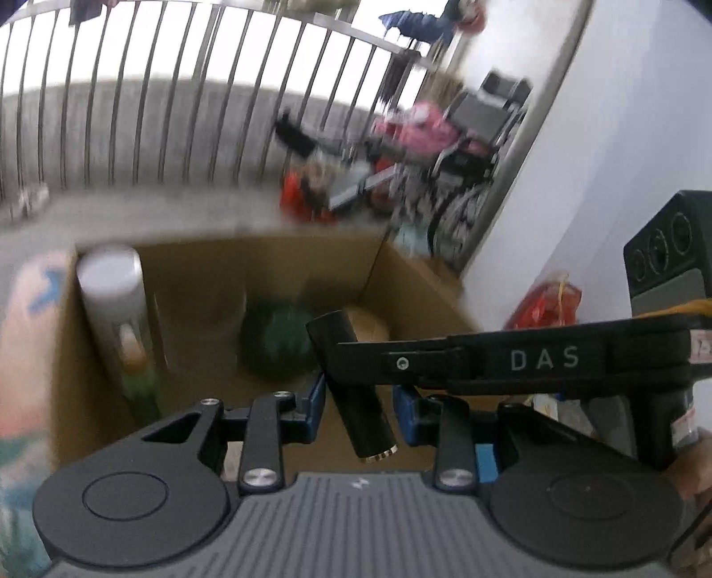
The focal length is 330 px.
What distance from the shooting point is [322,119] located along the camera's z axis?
1.766m

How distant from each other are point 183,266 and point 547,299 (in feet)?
3.850

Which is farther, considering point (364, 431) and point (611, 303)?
point (611, 303)

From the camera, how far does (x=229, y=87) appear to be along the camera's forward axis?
4.525 feet

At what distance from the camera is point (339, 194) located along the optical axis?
3.914 ft

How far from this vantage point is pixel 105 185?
4.283 ft

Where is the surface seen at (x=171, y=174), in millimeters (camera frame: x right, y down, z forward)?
(-1053, -708, 1533)

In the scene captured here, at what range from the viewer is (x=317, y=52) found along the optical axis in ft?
4.730

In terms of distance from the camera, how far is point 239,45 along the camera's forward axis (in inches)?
48.55

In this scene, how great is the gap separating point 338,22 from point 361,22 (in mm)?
226

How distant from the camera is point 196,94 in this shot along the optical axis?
1317 millimetres

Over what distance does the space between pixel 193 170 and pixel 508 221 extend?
164.2 cm

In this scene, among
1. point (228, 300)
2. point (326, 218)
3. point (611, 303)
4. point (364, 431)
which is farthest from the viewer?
point (326, 218)

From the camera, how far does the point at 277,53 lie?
1359mm

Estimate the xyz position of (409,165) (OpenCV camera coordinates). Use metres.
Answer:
(0.217, -0.592, 1.349)

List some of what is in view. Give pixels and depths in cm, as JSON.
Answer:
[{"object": "tall white bottle", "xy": [113, 289], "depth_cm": 16.7}, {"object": "black cylinder", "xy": [356, 391], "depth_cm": 13.5}, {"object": "open cardboard box", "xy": [422, 285], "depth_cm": 33.8}]

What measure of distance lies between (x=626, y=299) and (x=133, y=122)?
2.626 m

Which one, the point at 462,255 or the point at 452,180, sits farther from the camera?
the point at 462,255
